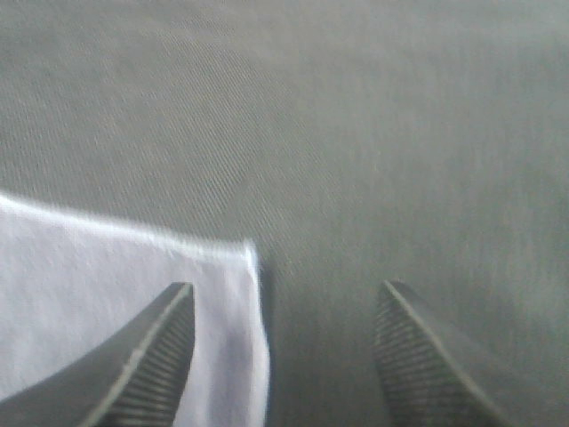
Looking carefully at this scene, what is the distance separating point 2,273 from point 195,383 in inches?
2.88

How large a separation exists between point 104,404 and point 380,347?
0.244ft

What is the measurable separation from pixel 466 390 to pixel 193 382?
0.284 feet

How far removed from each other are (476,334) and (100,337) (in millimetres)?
120

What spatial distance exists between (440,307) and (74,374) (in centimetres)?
11.8

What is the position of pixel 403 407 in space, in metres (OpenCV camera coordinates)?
(0.027, 0.048, 0.102)

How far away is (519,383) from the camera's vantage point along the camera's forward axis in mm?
73

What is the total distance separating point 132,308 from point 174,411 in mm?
48

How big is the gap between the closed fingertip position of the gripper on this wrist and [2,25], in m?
0.199

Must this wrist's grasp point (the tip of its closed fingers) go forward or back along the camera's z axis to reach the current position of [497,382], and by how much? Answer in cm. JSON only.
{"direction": "back", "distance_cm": 4.8}

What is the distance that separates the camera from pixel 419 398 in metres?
0.092

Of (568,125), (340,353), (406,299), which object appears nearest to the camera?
(406,299)

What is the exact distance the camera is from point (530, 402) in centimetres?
6.7

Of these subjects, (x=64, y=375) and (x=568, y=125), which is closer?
(x=64, y=375)

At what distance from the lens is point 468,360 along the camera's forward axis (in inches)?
3.14

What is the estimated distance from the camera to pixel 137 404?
78 mm

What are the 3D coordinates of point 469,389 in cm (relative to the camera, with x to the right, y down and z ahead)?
(2.9, 3.0, 7.0)

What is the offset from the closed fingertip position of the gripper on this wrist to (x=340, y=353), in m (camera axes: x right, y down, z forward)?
(0.018, 0.019, 0.023)

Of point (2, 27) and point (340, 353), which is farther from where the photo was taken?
point (2, 27)

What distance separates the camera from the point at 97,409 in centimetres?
6.4

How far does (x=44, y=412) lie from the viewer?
0.063 m

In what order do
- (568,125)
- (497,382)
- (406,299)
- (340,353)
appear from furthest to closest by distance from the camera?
(568,125) > (340,353) > (406,299) > (497,382)

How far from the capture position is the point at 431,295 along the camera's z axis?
15.4 centimetres

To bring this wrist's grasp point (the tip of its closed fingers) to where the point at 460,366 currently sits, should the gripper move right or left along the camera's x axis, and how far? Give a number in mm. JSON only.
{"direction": "right", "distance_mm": 30}

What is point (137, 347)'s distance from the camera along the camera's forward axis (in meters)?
0.083

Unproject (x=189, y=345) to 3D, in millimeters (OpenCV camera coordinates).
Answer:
(-24, 38, 114)

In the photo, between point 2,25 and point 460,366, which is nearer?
point 460,366
